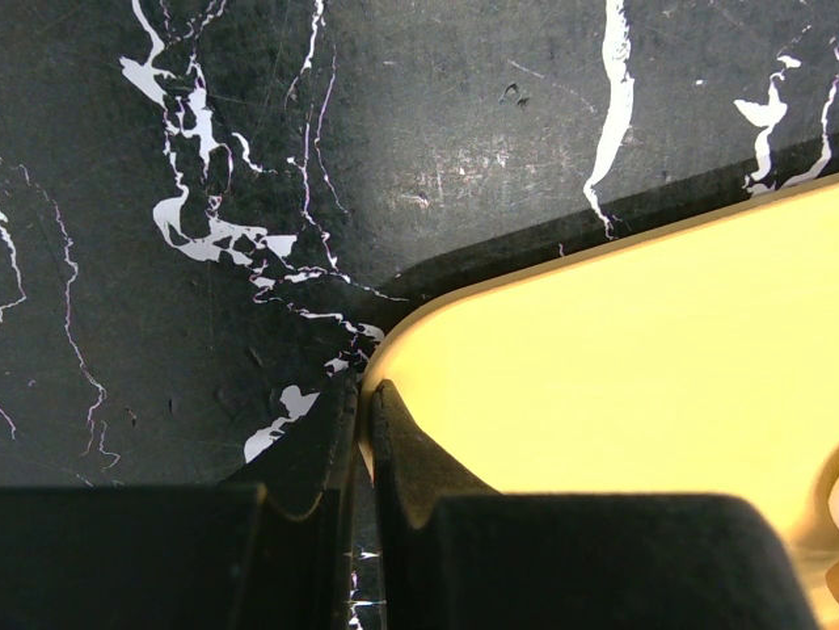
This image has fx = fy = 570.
Is the yellow tray at (x=690, y=360) left or right of the robot hand?
[1] right [2] left
-> 1
How far forward must the end effector still travel before its fingertips come level with the yellow tray at (x=690, y=360)?
-> 0.5 inches
